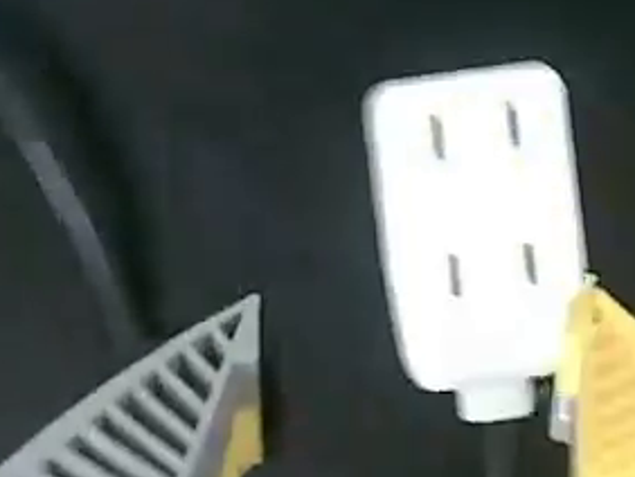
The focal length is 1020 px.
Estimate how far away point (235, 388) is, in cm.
11.2
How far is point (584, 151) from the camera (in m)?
0.177
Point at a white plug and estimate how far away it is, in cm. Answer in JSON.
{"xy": [471, 149], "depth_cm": 16.5}
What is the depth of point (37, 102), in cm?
17.5
